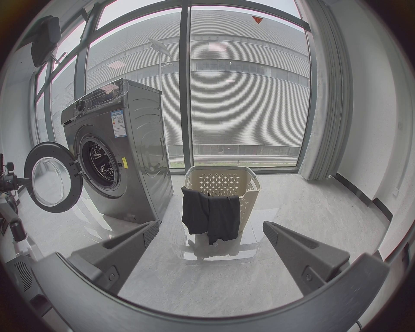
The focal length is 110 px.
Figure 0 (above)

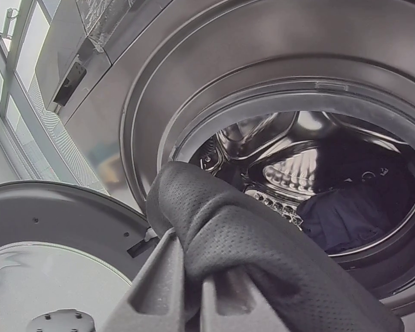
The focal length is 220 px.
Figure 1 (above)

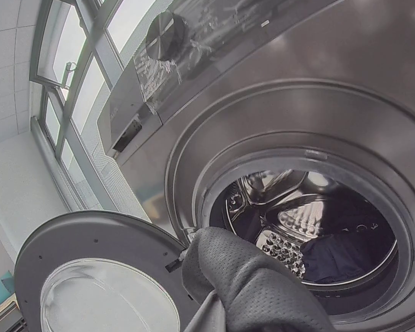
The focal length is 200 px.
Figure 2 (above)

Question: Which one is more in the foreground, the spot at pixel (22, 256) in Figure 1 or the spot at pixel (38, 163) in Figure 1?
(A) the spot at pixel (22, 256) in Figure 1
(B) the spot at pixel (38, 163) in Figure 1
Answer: (A)

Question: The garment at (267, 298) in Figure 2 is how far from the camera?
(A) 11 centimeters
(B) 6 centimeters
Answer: (B)

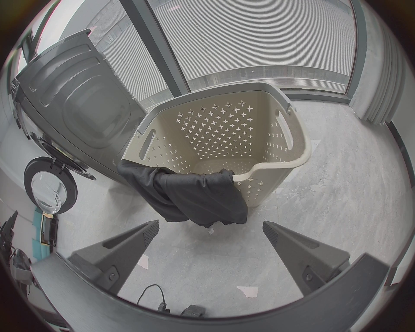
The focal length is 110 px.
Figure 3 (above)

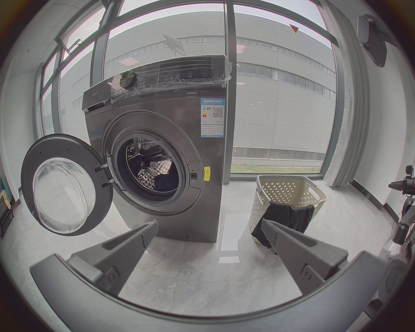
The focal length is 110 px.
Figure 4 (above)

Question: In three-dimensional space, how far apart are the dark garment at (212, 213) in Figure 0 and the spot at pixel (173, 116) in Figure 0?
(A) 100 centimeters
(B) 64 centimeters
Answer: (A)

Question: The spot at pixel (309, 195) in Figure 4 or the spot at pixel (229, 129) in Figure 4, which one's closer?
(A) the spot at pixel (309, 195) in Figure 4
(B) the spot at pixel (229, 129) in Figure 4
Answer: (A)

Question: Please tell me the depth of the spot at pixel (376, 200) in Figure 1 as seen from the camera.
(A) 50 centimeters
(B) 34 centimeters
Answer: (B)

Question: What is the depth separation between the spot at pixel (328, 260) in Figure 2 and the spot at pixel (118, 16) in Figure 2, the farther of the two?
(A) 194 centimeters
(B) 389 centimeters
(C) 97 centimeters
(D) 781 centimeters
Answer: (C)

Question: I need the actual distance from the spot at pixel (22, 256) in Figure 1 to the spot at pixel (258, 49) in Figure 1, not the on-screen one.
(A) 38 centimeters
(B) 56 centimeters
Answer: (A)

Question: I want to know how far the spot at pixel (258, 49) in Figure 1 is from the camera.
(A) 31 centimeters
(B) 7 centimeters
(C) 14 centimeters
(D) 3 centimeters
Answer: (C)

